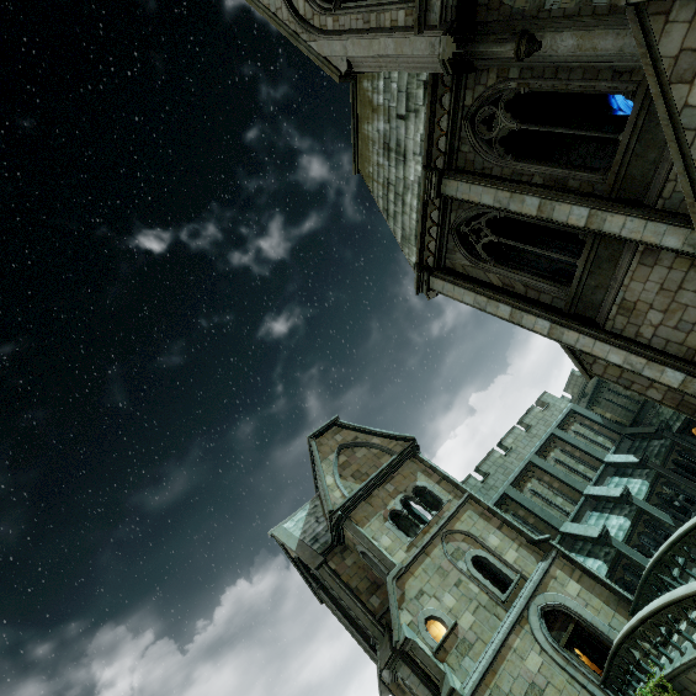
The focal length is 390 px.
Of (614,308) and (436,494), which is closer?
(614,308)

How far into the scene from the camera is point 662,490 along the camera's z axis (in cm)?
2135

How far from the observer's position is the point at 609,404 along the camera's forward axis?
3118cm

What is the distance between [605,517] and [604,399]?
13571mm

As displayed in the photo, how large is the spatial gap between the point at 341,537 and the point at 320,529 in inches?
87.5

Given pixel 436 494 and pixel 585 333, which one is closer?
pixel 585 333

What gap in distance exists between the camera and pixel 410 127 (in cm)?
1325

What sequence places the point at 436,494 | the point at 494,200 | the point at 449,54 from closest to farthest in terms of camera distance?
the point at 449,54 < the point at 494,200 < the point at 436,494

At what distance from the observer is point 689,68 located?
6.04 meters

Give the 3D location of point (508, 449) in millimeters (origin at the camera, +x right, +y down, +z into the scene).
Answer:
(10716, 6727, 25613)

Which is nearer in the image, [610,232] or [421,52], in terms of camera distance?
[610,232]

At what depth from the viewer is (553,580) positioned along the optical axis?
54.6 feet

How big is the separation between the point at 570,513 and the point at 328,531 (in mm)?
13848

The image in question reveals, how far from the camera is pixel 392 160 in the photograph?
15.1m

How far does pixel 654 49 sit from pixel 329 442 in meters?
20.8

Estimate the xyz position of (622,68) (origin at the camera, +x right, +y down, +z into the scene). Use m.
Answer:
(6.02, -6.08, 8.47)

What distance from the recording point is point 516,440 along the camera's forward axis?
25.9m

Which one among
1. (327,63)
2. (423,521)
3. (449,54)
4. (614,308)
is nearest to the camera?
(449,54)

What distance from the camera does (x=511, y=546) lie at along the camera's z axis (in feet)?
59.5

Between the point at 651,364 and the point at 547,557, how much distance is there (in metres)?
11.9

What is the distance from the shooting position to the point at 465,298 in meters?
13.5

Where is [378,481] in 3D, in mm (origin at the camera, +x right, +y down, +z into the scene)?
(1747, 7213, 21114)

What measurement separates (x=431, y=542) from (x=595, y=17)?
19.3 meters
